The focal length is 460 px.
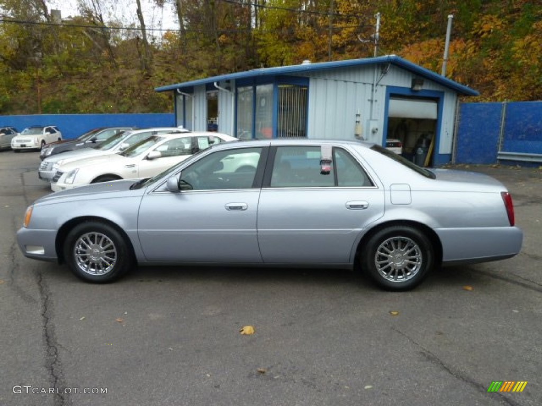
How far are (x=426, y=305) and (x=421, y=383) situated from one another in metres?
1.39

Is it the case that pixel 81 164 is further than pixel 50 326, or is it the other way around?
pixel 81 164

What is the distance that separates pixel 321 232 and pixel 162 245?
5.33 feet

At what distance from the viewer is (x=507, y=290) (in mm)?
4703

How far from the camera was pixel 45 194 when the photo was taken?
35.4ft

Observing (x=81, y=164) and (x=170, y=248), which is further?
(x=81, y=164)

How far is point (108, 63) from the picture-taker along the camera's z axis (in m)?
41.2

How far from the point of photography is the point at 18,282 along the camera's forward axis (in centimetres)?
494

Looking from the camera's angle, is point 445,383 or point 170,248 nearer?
point 445,383

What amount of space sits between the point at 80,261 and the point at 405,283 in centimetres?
336

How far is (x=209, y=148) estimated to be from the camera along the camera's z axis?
4883 mm

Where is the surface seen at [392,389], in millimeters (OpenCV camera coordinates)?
(785, 1205, 2951)

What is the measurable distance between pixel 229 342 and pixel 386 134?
1184cm

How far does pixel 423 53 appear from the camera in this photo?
25.6 m

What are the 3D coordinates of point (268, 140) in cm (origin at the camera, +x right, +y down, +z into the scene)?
(-3, -66, 486)

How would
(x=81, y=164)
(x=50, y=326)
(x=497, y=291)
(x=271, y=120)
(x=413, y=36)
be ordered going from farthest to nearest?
(x=413, y=36) > (x=271, y=120) > (x=81, y=164) > (x=497, y=291) > (x=50, y=326)

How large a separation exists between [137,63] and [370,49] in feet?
69.0

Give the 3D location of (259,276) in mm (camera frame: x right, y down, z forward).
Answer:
(-127, 825, 5105)

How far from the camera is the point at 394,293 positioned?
4.60 meters

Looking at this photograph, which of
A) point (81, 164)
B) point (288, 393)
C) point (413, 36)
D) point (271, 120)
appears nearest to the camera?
point (288, 393)

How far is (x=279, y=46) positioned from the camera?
121 ft

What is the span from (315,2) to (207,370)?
36.5 m

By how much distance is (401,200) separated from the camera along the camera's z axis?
14.6ft
